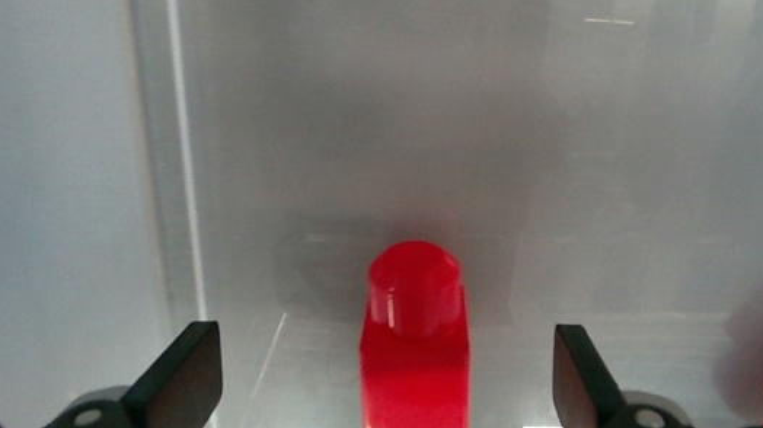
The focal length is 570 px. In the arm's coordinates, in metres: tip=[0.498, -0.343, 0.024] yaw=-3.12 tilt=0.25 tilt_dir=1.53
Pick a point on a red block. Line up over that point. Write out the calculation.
Red block: at (414, 350)
Spot straight below the gripper: (387, 357)
Error right in the picture ≈ 0.008 m
Error up in the picture ≈ 0.007 m
Picture right, in the arm's axes = (cos(yaw), sin(yaw)) = (cos(-3.12), sin(-3.12)) = (-1.000, -0.022)
Picture up, in the arm's axes = (-sin(yaw), cos(yaw)) = (0.022, -1.000)
Move = error right × picture right + error up × picture up = 0.008 × (-1.000, -0.022) + 0.007 × (0.022, -1.000) = (-0.008, -0.007) m
New position = tip + move = (0.498, -0.343) + (-0.008, -0.007) = (0.490, -0.350) m
Length of the move = √((-0.008)² + (-0.007)²) = 0.011 m
Already lined up (within 0.02 m)? 0.011 < 0.02, so yes
